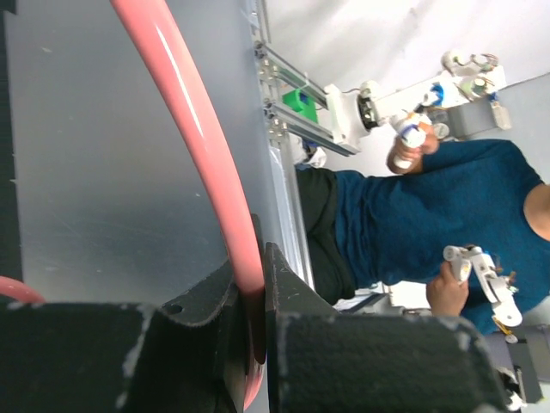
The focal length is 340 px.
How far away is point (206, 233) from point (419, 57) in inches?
57.16

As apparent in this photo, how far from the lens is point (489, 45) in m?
1.457

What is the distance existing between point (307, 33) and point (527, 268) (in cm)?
98.4

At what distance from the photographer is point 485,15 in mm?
1242

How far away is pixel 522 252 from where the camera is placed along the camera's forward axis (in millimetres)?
779

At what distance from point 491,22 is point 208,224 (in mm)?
1471

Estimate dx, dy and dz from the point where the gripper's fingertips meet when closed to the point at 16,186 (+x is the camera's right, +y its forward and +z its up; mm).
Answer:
(-198, 114, 35)

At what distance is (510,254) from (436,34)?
966mm

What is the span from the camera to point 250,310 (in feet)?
0.249

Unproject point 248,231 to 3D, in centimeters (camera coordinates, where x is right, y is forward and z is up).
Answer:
(-0.6, 8.3, -0.6)

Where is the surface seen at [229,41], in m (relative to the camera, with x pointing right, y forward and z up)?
(-0.076, 0.568, 0.283)

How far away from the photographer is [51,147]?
0.954 ft

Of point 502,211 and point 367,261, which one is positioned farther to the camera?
point 367,261

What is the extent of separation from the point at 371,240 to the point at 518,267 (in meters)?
0.341

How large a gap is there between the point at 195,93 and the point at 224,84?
19.90 inches

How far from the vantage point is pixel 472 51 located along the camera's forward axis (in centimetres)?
148.9

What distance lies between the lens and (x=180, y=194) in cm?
40.6

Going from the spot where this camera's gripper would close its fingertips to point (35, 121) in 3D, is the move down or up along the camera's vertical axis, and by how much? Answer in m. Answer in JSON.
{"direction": "up", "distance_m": 0.092}

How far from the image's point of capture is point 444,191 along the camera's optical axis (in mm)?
839

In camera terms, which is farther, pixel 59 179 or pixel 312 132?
pixel 312 132

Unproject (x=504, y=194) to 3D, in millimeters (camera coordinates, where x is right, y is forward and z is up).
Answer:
(553, 797, 35)

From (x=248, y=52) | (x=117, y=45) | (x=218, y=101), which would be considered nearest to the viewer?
(x=117, y=45)

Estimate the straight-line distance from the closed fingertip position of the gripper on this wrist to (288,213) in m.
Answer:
0.450

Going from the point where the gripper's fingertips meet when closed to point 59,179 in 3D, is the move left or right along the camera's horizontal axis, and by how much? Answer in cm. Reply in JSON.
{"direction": "left", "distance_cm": 18.2}

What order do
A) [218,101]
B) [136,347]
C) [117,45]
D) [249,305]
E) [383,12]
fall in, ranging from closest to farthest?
[136,347], [249,305], [117,45], [218,101], [383,12]

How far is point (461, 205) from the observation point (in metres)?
0.817

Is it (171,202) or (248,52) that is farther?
(248,52)
